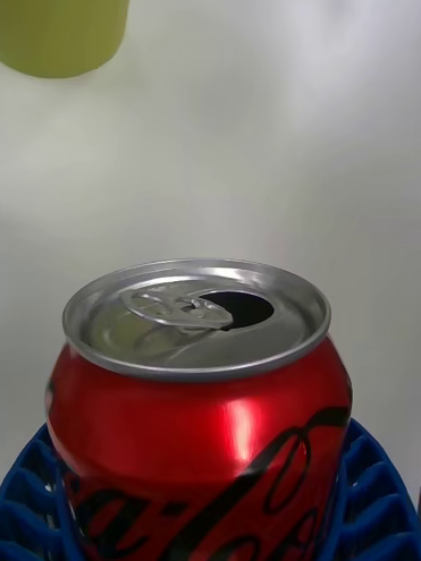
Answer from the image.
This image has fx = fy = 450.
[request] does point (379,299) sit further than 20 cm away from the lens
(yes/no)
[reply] yes
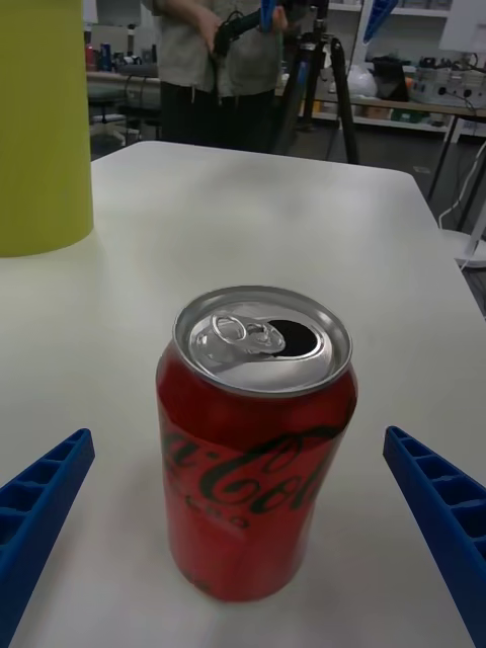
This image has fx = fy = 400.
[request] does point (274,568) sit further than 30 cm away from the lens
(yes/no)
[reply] no
